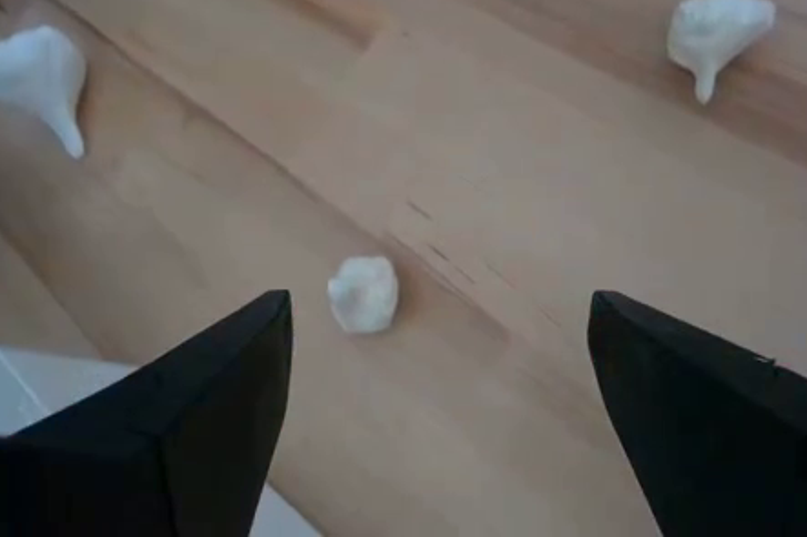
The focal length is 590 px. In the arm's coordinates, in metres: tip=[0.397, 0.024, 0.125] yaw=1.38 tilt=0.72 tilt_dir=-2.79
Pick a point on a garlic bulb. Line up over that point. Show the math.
Garlic bulb: at (720, 20)
Spot straight below the gripper: (565, 337)
Offset right in the picture ≈ 0.064 m
Offset up in the picture ≈ 0.107 m
Picture right, in the arm's axes = (cos(yaw), sin(yaw)) = (cos(1.38), sin(1.38)) = (0.190, 0.982)
Picture up, in the arm's axes = (-sin(yaw), cos(yaw)) = (-0.982, 0.190)
Move = offset right · picture right + offset up · picture up = 0.064 · (0.190, 0.982) + 0.107 · (-0.982, 0.190) = (-0.093, 0.083) m
Target = tip + move = (0.397, 0.024) + (-0.093, 0.083) = (0.304, 0.107) m
Length of the move = √((-0.093)² + 0.083²) = 0.125 m
Already lined up (within 0.02 m)? 0.125 ≥ 0.02, so no
